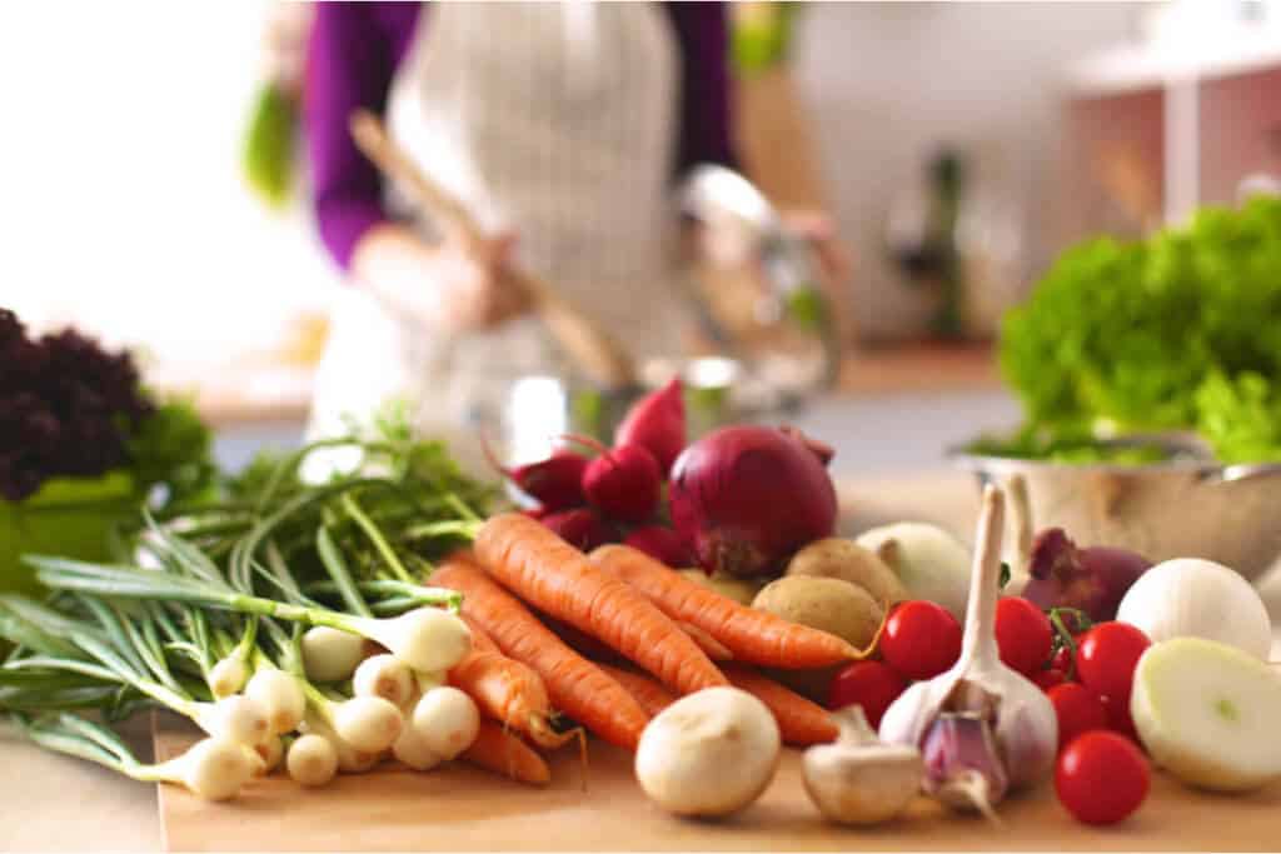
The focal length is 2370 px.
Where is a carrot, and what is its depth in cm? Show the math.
Location: (726, 615)
Edge pixels: (592, 553), (861, 655)
Size in the image = sqrt((861 - 592)^2 + (655 - 553)^2) = 288 px
Physical size: about 13.9 cm
Distance from the camera = focal length * physical size / size in the image = 2370 * 13.9 / 288 = 114.4 cm
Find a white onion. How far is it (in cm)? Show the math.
Location: (1197, 605)
Edge pixels: (1127, 590), (1271, 623)
Size in the image = sqrt((1271 - 1127)^2 + (623 - 590)^2) = 148 px
Physical size: about 7.0 cm
Distance from the camera = focal length * physical size / size in the image = 2370 * 7.0 / 148 = 112.1 cm
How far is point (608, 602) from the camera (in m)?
1.15
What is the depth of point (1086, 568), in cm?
120.4
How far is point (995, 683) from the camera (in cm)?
100.7
